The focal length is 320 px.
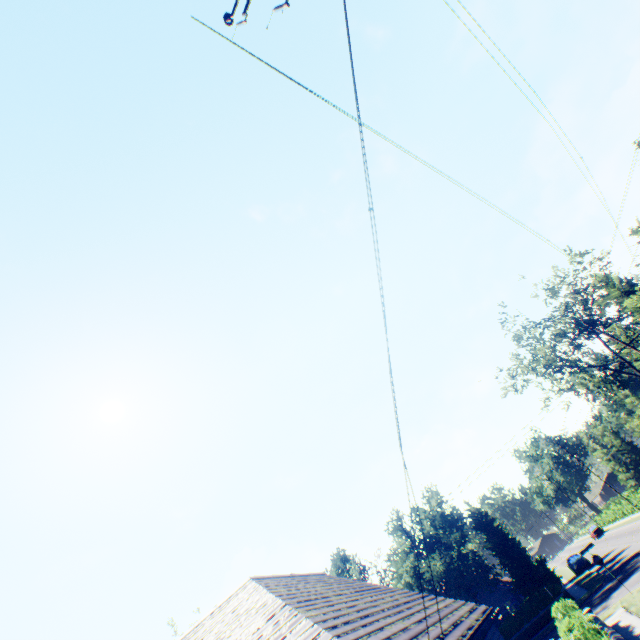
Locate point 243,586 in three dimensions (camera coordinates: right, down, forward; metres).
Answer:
(-2.52, 8.77, 10.53)

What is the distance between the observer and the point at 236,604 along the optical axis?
9.79m

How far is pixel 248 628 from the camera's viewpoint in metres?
8.14

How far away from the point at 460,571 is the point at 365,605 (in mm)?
34698

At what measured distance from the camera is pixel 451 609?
9.96 metres

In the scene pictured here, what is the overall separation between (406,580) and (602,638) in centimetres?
3019

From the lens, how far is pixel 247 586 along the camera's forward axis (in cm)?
1030

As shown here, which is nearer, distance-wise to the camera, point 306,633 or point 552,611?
point 306,633

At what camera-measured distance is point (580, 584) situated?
31203 millimetres

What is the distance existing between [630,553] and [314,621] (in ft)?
118

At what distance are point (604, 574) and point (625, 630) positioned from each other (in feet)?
60.1

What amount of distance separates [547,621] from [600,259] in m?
36.2

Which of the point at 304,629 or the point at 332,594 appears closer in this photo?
the point at 304,629

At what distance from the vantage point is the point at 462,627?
780 cm

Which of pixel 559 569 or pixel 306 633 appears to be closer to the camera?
pixel 306 633

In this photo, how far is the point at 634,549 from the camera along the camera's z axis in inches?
1068

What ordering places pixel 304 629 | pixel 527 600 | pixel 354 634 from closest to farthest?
1. pixel 354 634
2. pixel 304 629
3. pixel 527 600

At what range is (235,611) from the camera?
9453 millimetres

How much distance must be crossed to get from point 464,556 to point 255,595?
36.8 m

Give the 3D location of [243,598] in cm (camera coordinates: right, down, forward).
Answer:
(-234, 851, 978)

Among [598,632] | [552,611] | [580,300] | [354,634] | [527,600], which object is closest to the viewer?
[354,634]

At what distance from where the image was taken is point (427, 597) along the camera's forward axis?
11680 mm

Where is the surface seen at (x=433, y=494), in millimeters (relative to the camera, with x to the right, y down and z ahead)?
(13212, 20313, 37250)
